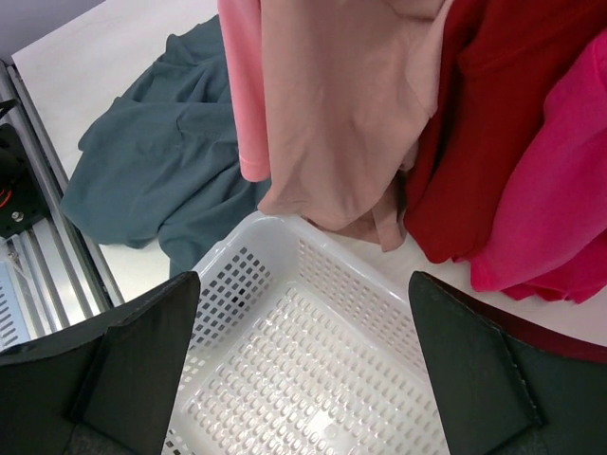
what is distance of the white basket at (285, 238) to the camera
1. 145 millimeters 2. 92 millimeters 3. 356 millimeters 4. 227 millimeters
3.

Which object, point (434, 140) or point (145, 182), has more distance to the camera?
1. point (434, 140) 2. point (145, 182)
2.

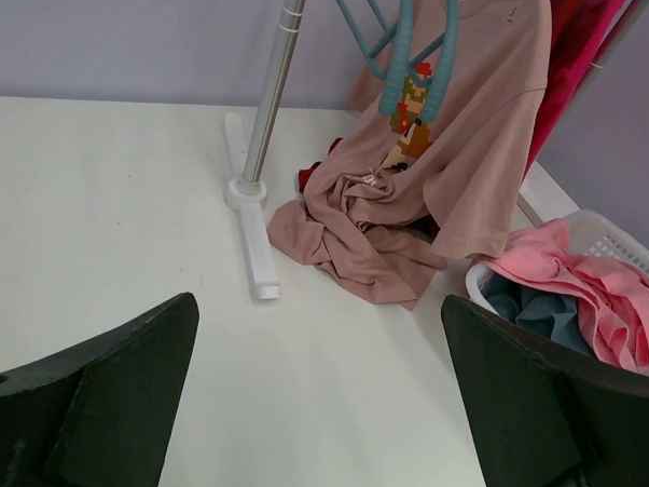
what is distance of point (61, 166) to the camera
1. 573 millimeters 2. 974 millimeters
1.

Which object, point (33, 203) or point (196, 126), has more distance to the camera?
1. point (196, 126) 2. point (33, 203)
1.

